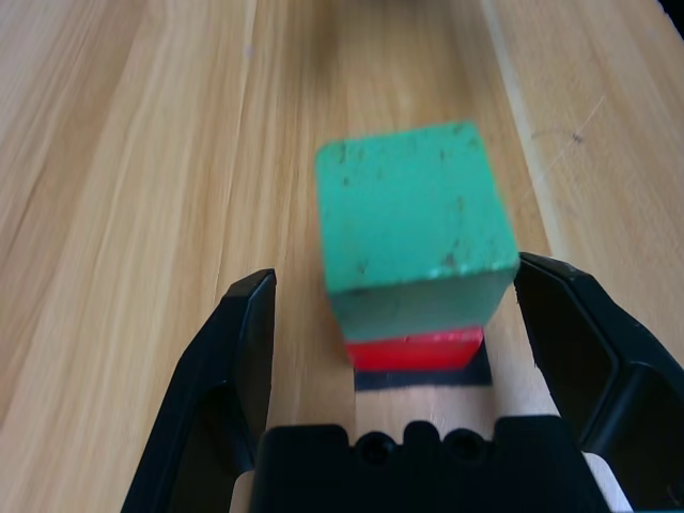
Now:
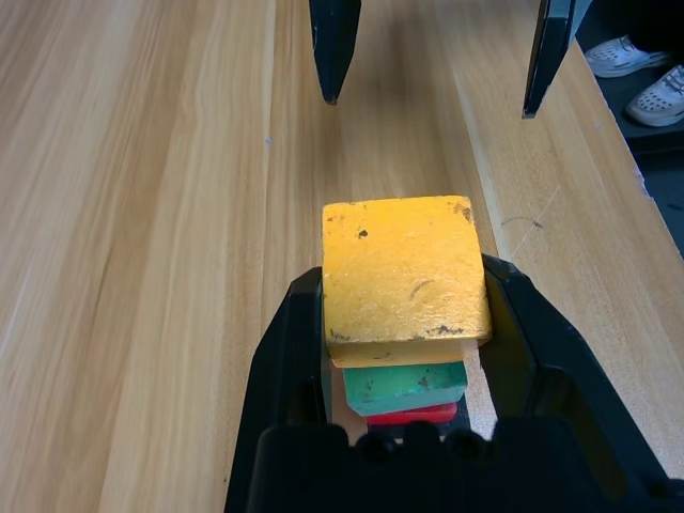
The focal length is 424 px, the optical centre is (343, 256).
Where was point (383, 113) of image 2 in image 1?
[388, 17]
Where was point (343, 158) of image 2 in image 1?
[338, 64]
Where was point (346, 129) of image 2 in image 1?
[344, 34]
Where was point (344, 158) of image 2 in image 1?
[339, 64]
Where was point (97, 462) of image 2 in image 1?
out of view
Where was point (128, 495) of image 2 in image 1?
[30, 456]
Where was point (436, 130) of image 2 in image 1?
[452, 36]
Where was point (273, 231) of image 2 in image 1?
[247, 142]
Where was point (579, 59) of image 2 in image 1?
out of view
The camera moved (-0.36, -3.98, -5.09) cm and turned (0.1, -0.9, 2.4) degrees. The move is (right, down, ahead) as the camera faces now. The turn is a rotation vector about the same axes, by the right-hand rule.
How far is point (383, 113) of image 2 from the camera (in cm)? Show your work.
In image 1: (388, 17)
Lens distortion: small
With the camera's turn undone = (388, 17) rotated by (-0.1, 0.9, -2.4) degrees = (385, 16)
Disparity in y = 16 - 113 = -97 px
Pixels from centre = 16 - 256 = -240 px
Depth = (focal length * move down - pixels from centre * move ahead) / disparity = (424 * (-3.98) - (-240) * (-5.09)) / (-97) = (-1687.52 - 1221.6) / (-97) = -2909.12 / (-97) = 30.0 cm
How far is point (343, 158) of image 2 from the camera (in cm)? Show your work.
In image 1: (338, 64)
Lens distortion: small
With the camera's turn undone = (338, 64) rotated by (-0.1, 0.9, -2.4) degrees = (337, 65)
Disparity in y = 65 - 158 = -93 px
Pixels from centre = 65 - 256 = -191 px
Depth = (focal length * move down - pixels from centre * move ahead) / disparity = (424 * (-3.98) - (-191) * (-5.09)) / (-93) = (-1687.52 - 972.19) / (-93) = -2659.71 / (-93) = 28.6 cm
